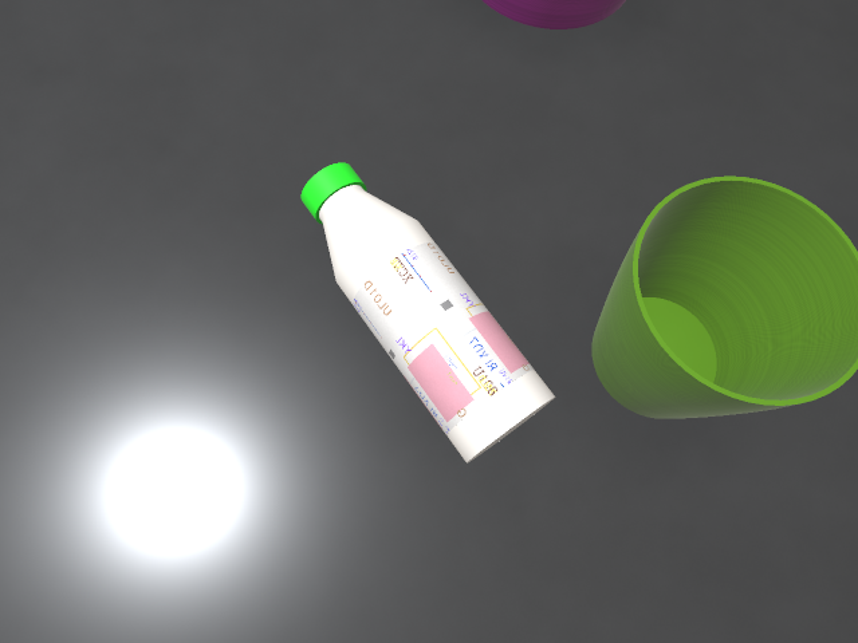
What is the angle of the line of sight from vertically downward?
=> 20 degrees
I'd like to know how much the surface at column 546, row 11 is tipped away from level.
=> 80 degrees
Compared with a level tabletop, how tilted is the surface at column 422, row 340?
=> 32 degrees
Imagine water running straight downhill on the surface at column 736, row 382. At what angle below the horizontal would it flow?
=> 80 degrees
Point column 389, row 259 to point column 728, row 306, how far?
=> 169 mm
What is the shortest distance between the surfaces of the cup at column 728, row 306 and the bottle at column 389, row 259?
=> 30 mm
